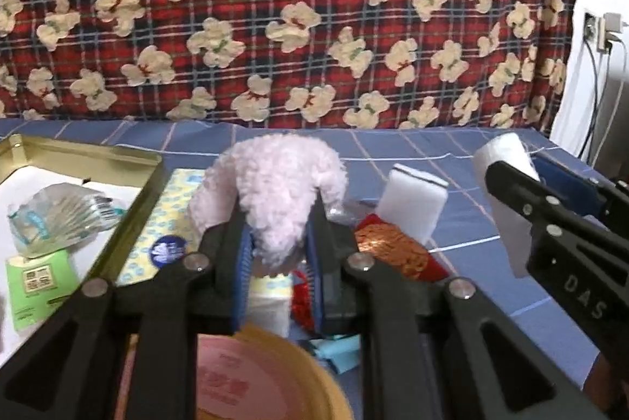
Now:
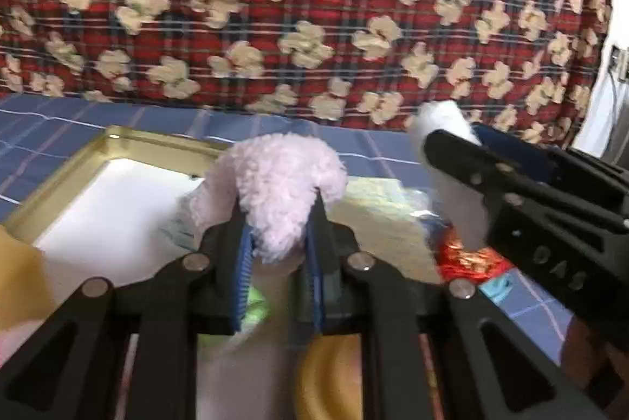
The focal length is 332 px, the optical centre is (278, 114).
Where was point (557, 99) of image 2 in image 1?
[526, 77]
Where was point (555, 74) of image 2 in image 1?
[519, 49]
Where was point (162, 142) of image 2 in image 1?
[55, 148]
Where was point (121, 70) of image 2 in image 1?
[47, 87]
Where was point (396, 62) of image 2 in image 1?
[320, 52]
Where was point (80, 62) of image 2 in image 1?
[14, 83]
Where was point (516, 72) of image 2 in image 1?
[469, 50]
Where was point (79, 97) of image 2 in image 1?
[18, 117]
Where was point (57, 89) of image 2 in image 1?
[0, 111]
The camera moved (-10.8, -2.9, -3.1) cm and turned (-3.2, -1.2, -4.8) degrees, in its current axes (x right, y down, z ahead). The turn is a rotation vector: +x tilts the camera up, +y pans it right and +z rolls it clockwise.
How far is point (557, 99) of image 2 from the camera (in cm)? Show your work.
Same point in image 1: (526, 77)
Lens distortion: too large to triangulate
Depth by eye ~ 55.6 cm
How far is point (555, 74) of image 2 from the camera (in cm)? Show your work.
Same point in image 1: (519, 49)
Lens distortion: too large to triangulate
Depth by eye ~ 53.0 cm
